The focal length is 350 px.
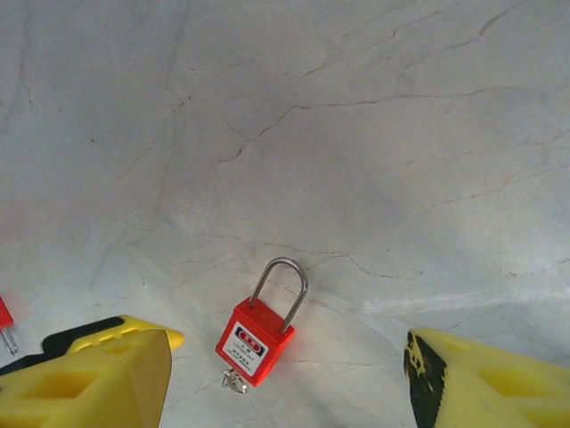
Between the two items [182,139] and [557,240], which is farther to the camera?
[182,139]

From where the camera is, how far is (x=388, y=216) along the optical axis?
0.178 meters

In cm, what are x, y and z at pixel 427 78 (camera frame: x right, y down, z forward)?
(6.5, -6.0, 15.4)

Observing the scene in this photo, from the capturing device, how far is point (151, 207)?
0.271 m

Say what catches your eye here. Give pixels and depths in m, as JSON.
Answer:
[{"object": "padlock", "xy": [254, 339], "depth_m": 0.221}]

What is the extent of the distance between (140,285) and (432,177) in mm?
253

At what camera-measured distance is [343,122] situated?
0.178 meters

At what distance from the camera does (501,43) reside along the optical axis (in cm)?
13.8

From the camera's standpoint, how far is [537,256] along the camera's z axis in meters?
0.149

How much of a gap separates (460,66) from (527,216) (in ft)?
0.228

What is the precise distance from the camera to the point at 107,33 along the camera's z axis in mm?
249

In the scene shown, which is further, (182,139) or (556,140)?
(182,139)

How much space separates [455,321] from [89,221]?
30.6 cm

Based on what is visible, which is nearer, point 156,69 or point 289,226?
point 289,226

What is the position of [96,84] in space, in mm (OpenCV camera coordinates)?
(-143, -101, 269)

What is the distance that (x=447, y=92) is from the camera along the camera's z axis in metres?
0.151

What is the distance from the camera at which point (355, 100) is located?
0.564 feet

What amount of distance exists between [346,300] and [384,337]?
0.029 meters
